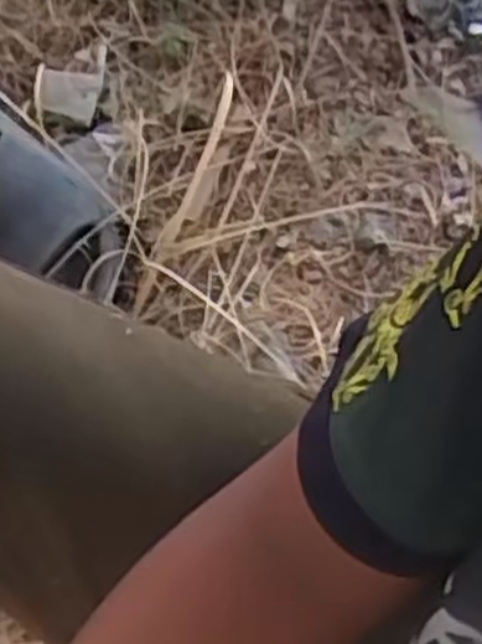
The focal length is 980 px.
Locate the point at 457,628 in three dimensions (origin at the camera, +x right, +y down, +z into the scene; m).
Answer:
(0.072, 0.102, 0.325)

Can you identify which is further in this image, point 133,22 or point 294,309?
point 133,22

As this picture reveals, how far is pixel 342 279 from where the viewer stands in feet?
2.773

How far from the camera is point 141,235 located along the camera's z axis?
0.862 metres

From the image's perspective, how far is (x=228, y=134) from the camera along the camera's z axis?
88.2cm

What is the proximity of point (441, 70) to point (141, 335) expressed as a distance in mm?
543

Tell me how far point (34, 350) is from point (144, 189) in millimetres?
474

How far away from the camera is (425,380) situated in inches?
12.01

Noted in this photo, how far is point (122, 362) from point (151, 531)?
0.076m

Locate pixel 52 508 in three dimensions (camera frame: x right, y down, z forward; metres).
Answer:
(-0.082, 0.081, 0.419)

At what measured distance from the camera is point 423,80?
2.904ft

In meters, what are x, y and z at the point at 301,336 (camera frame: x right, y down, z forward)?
(0.050, 0.013, 0.819)

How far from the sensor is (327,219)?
2.813ft

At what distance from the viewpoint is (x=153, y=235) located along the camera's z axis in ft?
2.850

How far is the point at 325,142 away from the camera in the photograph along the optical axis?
87.8cm

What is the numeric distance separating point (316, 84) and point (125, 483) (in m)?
0.565

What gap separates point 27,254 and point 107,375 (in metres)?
0.428

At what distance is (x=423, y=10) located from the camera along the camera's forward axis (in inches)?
35.61

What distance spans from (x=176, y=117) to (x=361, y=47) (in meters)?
0.180
